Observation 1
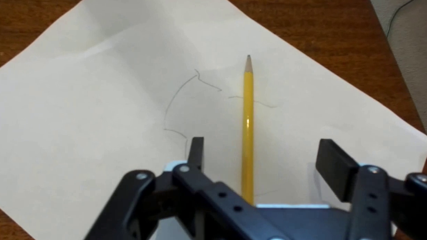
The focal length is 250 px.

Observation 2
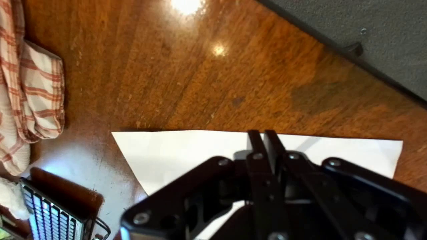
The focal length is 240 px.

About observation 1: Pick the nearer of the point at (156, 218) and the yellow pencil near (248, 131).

point at (156, 218)

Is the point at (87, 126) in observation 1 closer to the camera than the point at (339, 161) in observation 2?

No

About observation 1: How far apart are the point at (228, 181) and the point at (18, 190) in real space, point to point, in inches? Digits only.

5.1

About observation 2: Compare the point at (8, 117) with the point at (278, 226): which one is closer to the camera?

point at (278, 226)

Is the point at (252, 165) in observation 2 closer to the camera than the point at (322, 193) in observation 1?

Yes

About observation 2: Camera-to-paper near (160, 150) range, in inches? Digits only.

11.0

